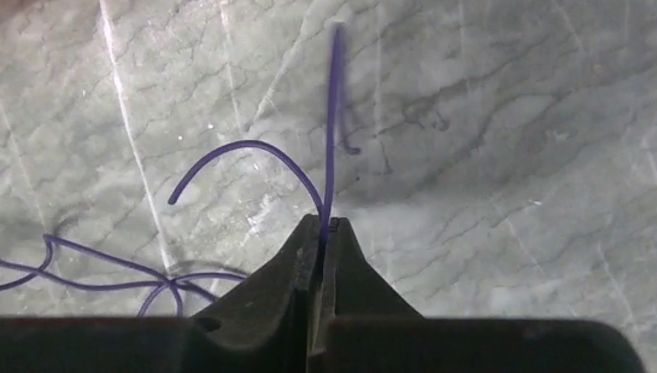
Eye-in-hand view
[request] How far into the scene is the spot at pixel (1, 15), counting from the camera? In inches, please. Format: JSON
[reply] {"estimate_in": 5.8}
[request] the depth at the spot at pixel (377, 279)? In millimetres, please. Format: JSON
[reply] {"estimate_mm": 95}
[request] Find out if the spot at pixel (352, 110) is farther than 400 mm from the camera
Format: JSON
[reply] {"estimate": false}
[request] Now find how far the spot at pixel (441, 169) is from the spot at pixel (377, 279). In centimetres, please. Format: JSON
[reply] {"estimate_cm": 6.5}
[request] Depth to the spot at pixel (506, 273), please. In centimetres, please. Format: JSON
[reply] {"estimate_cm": 16.6}
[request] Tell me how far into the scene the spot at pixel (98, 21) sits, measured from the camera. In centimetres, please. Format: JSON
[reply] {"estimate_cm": 14.4}
